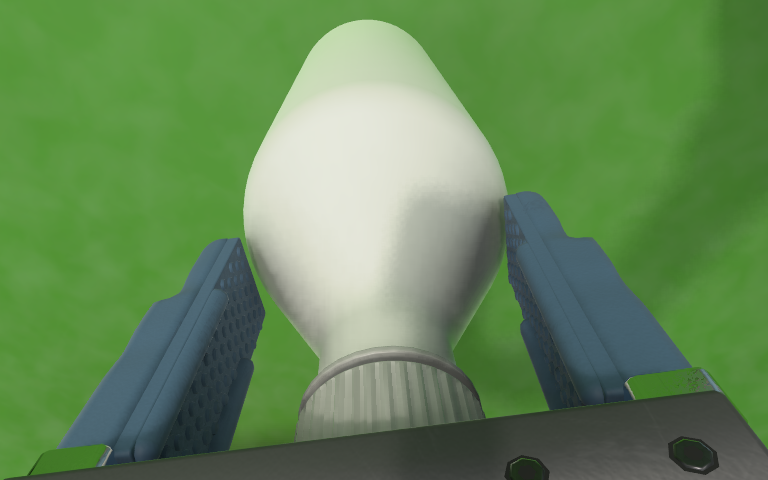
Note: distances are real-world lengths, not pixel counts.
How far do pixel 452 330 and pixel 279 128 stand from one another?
0.08 m

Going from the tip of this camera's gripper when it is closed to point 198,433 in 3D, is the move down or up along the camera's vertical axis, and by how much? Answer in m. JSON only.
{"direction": "down", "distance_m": 0.035}

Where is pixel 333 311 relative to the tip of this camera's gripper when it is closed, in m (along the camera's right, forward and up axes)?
(-0.009, -0.044, -0.010)

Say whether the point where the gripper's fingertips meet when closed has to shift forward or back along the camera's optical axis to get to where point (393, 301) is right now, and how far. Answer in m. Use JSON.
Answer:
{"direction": "back", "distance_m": 0.049}

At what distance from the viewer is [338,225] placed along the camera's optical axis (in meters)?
0.12

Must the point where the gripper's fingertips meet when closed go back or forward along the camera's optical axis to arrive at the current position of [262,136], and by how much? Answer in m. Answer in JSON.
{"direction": "forward", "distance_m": 0.309}

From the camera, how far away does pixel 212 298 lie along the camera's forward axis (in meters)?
0.12

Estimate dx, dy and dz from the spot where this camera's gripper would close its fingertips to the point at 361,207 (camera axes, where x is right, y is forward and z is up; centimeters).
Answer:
(-0.3, -3.3, 1.3)

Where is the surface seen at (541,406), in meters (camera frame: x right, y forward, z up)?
(0.189, 0.623, -0.200)

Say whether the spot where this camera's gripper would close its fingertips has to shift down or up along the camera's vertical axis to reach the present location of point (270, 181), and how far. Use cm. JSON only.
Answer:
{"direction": "up", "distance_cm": 2.1}

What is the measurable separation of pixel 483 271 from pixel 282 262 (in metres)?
0.05

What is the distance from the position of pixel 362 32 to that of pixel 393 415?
8.32 inches

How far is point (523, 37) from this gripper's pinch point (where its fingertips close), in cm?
34.0

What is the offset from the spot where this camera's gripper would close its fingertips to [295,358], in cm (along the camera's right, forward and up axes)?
(-9.8, 43.2, -12.8)

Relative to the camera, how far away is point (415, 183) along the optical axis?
0.12m

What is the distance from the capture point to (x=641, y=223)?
0.51 metres

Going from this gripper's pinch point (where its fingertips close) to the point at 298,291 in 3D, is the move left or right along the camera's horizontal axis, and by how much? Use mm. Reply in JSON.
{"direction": "left", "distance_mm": 18}

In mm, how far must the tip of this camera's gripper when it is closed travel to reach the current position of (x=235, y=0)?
342

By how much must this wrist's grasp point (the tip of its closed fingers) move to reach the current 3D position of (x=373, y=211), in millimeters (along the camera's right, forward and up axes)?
(0, -34, 12)

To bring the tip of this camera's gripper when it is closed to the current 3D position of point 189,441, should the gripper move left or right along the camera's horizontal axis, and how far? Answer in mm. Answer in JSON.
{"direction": "left", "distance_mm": 37}
